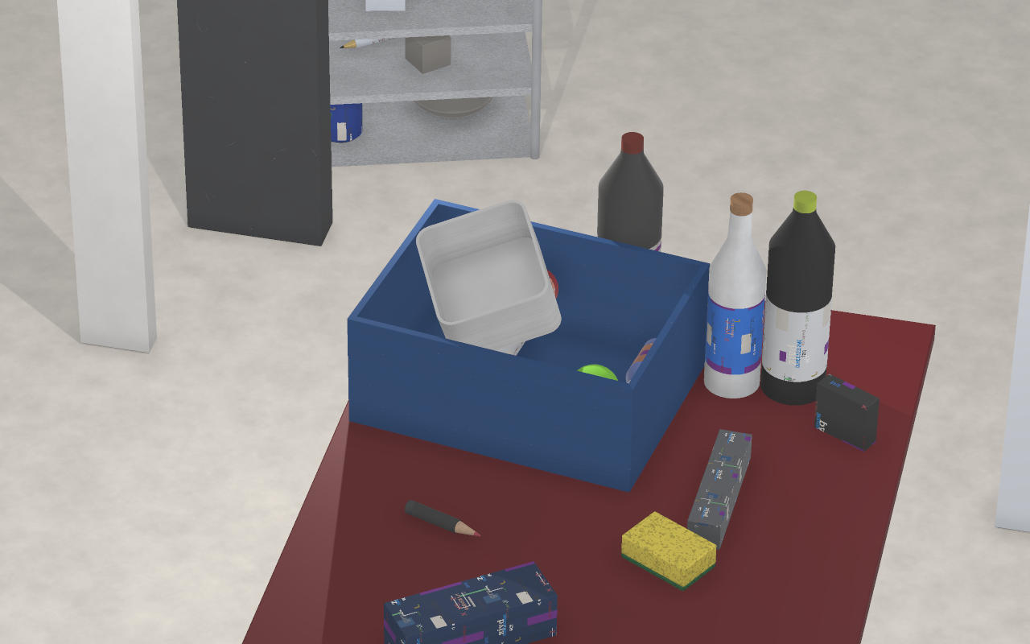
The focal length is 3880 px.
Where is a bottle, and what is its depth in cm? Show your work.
Position in the image: (735, 308)
Edges: (708, 293), (765, 296)
Apparent size = √((765 − 708)² + (296 − 293)²) = 57 px
True size ≈ 7.5 cm
Depth = focal length × true size ÷ apparent size = 3880 × 7.5 ÷ 57 = 510.5 cm
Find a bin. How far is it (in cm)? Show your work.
Position in the image: (488, 277)
Edges: (466, 214), (509, 345)
Apparent size = √((509 − 466)² + (345 − 214)²) = 138 px
True size ≈ 18.9 cm
Depth = focal length × true size ÷ apparent size = 3880 × 18.9 ÷ 138 = 531.4 cm
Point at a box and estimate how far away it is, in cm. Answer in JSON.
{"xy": [720, 485], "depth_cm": 503.3}
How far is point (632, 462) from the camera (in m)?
5.063
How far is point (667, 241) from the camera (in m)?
6.886
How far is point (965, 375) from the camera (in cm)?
657.9
